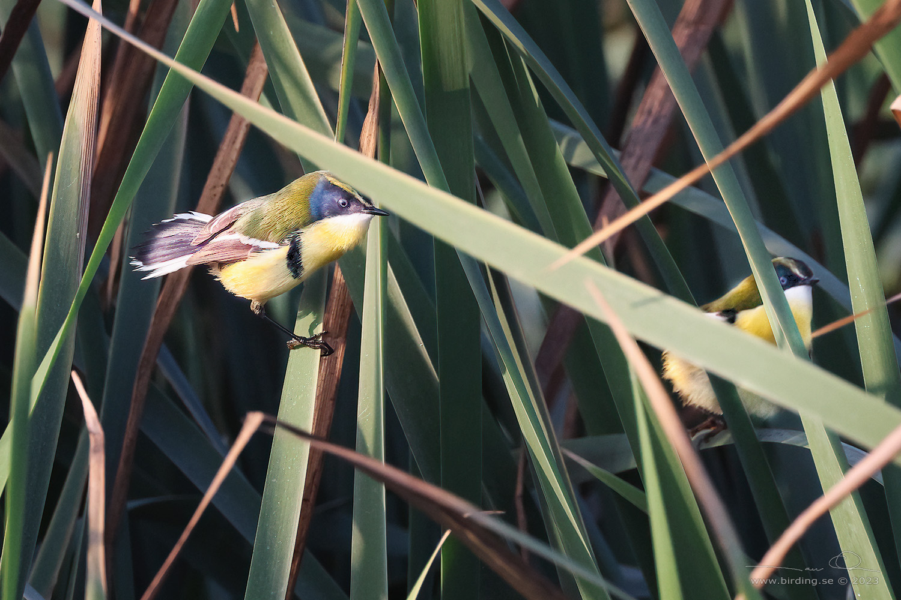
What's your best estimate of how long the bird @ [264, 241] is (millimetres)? 110 millimetres
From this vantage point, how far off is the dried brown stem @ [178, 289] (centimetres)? 32.9 centimetres
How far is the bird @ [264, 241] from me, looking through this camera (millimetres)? 311 millimetres
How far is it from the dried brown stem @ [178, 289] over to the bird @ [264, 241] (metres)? 0.052 metres
